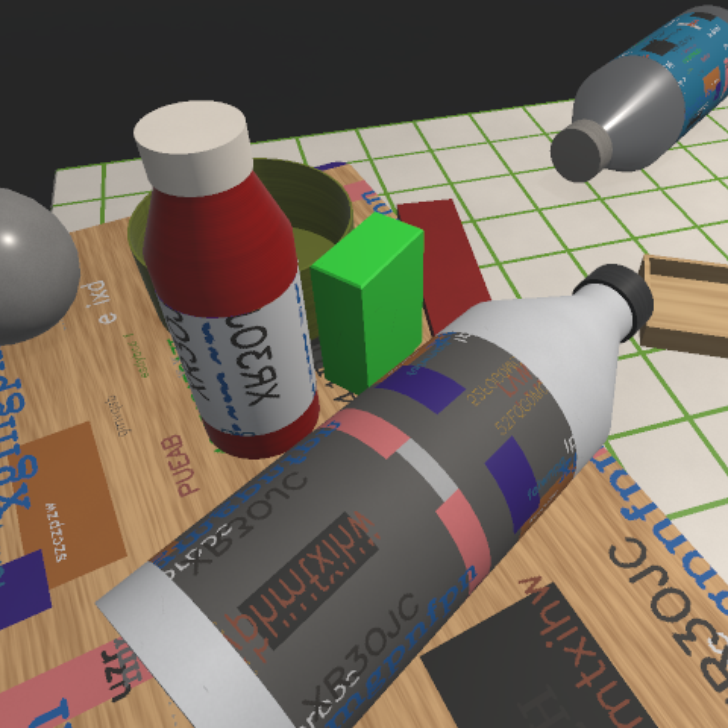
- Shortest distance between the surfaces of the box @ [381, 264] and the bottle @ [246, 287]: 0.6 cm
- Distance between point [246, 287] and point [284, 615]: 9.6 cm
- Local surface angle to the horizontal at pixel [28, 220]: 48°
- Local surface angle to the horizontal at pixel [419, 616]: 70°
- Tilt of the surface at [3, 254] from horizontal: 52°
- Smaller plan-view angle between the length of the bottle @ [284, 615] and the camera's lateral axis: 45°
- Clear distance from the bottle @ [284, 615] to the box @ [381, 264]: 2.3 cm
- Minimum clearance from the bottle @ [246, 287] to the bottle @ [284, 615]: 2.8 cm
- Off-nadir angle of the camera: 43°
